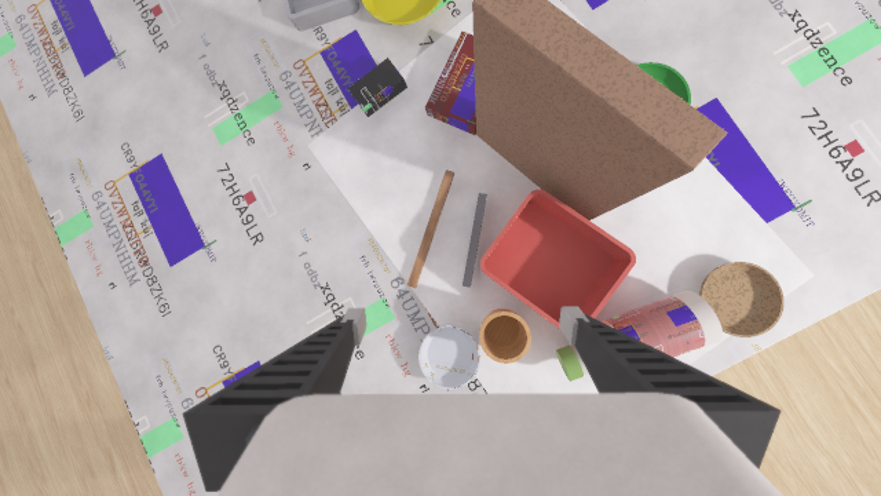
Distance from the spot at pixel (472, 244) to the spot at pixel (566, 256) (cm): 9.7
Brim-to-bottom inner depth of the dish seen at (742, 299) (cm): 1.2
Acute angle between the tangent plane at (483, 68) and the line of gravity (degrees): 0
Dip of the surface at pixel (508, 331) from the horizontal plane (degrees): 0
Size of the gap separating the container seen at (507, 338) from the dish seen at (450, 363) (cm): 0.7
